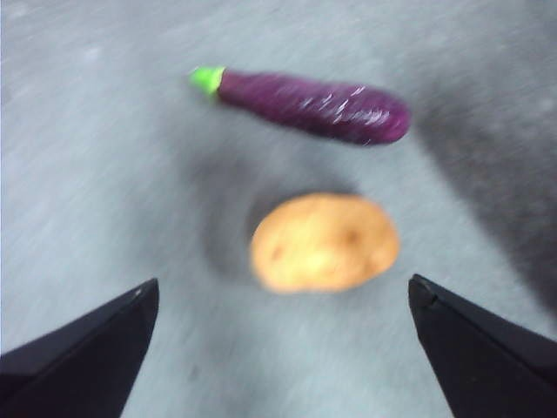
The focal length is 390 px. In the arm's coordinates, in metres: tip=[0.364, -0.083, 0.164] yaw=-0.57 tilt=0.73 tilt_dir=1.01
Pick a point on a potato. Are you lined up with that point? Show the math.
Potato: at (325, 241)
Where the gripper would land, going straight down: (288, 328)
Error right in the picture ≈ 0.023 m
Error up in the picture ≈ 0.046 m
Picture right, in the arm's axes = (cos(yaw), sin(yaw)) = (cos(-0.57), sin(-0.57)) = (0.842, -0.540)
Picture up, in the arm's axes = (-sin(yaw), cos(yaw)) = (0.540, 0.842)
Move = error right × picture right + error up × picture up = 0.023 × (0.842, -0.540) + 0.046 × (0.540, 0.842) = (0.044, 0.026) m
Goal = tip + move = (0.364, -0.083) + (0.044, 0.026) = (0.408, -0.057) m
Distance to move = √(0.044² + 0.026²) = 0.051 m
Lined up (within 0.02 m)? 0.051 ≥ 0.02, so no
